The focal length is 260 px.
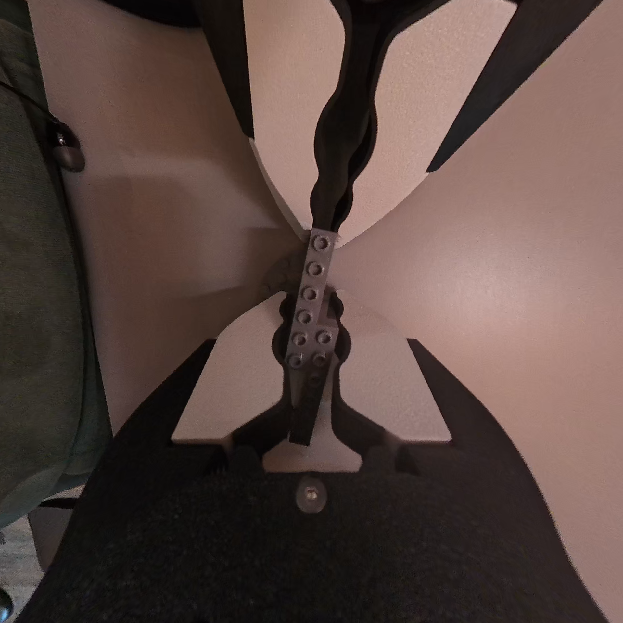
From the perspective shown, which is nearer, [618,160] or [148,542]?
[148,542]

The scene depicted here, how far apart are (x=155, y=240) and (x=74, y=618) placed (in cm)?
15.1

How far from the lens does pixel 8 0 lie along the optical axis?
12.7cm

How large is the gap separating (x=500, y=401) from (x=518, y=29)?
166 mm

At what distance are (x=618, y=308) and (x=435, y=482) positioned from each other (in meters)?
0.170

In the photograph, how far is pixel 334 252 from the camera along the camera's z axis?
146 mm

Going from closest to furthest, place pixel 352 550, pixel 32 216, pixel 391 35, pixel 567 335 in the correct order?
pixel 352 550, pixel 391 35, pixel 32 216, pixel 567 335

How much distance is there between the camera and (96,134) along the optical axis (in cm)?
13.9

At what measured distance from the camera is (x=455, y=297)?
14.7 cm

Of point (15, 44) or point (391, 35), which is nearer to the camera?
point (391, 35)

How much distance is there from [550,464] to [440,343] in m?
0.107

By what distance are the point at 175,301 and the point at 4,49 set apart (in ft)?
0.446

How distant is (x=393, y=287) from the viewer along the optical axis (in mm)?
148

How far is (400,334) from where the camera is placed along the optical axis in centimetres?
9.7

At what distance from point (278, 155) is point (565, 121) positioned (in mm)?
144

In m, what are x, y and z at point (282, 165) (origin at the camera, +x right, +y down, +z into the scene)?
(-0.011, -0.054, 0.095)

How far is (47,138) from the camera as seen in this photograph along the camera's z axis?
0.128 m

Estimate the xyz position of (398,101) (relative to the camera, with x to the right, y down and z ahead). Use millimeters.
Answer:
(25, -61, 76)

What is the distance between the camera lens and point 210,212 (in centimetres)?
14.5

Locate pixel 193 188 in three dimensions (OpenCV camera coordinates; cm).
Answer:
(-6.5, -6.8, 14.2)

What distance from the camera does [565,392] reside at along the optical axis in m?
0.154

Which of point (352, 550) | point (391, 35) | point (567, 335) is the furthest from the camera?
point (567, 335)

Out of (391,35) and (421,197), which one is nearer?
(391,35)
